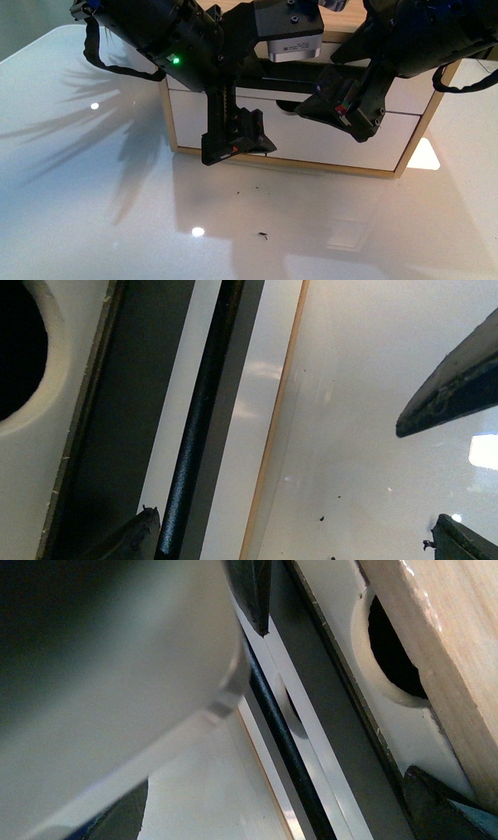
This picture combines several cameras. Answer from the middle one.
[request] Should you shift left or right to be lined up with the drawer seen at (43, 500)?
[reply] left
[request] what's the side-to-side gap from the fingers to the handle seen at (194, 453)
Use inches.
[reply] left: 1.0
